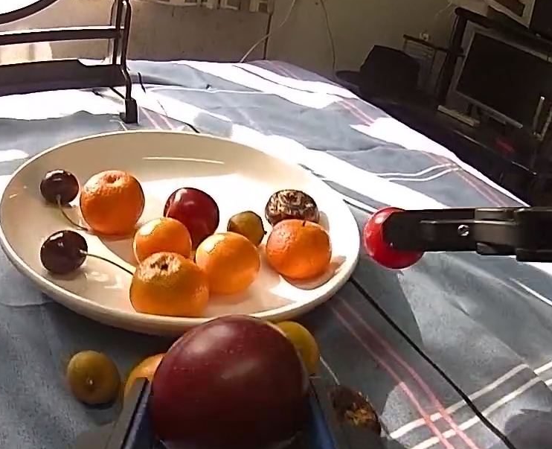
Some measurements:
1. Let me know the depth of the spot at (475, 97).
1632 millimetres
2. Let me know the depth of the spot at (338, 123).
687 millimetres
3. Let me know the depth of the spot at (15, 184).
293 millimetres
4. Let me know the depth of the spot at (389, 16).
1595 millimetres
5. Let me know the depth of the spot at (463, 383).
259 millimetres
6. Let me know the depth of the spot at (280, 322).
236 millimetres
